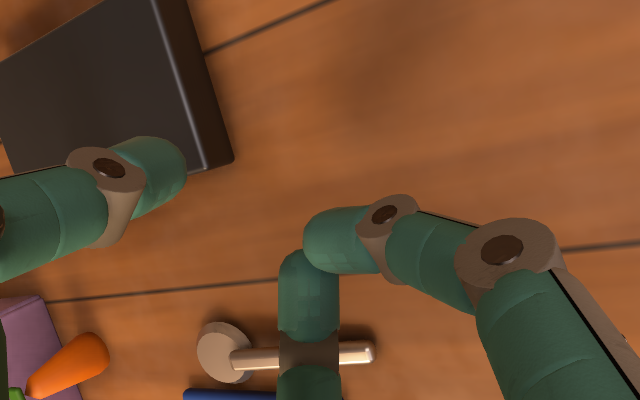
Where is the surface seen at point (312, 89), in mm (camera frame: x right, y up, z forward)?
(-3, 49, 204)

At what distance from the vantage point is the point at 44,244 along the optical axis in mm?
97

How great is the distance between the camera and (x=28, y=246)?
0.306 ft

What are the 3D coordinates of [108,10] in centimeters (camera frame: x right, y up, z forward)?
(-9.8, 8.8, 21.2)

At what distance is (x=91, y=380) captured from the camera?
0.34 meters

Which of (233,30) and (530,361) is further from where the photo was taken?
(233,30)

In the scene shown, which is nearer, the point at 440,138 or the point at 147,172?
the point at 147,172

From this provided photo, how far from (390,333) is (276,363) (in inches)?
2.50

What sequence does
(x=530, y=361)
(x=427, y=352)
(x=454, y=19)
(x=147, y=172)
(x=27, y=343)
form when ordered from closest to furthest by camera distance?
(x=530, y=361), (x=147, y=172), (x=454, y=19), (x=427, y=352), (x=27, y=343)

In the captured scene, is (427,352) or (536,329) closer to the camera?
(536,329)

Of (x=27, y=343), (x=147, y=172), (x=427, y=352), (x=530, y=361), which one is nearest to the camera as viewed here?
(x=530, y=361)

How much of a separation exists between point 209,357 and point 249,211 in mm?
94

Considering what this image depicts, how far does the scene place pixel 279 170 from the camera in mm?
222

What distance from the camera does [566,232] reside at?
173 millimetres

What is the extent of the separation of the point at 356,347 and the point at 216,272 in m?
0.09

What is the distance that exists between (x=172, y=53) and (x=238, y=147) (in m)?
0.05

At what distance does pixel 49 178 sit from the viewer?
0.337 ft

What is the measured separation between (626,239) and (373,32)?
123 mm

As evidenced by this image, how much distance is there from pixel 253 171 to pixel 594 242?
0.497 feet

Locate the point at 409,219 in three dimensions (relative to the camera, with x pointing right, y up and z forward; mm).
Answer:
(24, -5, 123)

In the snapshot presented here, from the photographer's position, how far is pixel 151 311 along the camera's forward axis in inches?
11.52

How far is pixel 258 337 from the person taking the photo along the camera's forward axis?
25.8 cm

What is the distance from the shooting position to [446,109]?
18.1 centimetres
